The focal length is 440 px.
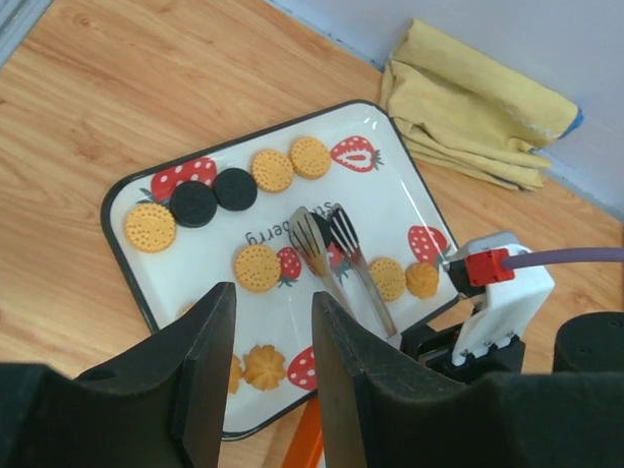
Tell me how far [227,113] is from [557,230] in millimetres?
475

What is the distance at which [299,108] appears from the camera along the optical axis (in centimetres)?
51.5

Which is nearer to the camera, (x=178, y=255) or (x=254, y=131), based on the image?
(x=178, y=255)

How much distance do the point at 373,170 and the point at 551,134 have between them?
0.231 metres

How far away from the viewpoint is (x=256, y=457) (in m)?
0.399

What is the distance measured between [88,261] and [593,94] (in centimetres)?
58.8

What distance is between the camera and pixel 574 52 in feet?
1.653

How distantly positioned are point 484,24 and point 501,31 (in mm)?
20

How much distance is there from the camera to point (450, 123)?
566 millimetres

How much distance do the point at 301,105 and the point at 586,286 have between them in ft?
1.508

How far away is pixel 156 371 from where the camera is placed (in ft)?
0.238

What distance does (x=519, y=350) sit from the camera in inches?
12.04

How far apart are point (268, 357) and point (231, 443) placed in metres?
0.084

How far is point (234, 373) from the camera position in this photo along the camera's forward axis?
40.4cm

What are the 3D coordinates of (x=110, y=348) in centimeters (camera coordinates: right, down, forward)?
(-17.9, 10.1, 37.2)

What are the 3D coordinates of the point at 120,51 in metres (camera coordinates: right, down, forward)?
(-0.200, -0.191, 0.444)

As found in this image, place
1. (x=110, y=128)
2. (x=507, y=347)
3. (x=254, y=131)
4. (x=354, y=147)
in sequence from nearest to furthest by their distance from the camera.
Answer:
(x=507, y=347) → (x=110, y=128) → (x=254, y=131) → (x=354, y=147)

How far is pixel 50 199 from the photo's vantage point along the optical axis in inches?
15.00

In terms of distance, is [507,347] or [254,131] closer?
[507,347]

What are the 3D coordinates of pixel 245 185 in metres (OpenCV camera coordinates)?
(-0.069, -0.050, 0.452)

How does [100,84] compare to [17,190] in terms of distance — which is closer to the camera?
[17,190]

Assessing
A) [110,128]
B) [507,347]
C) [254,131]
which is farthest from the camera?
[254,131]

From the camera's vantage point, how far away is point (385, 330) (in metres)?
0.481
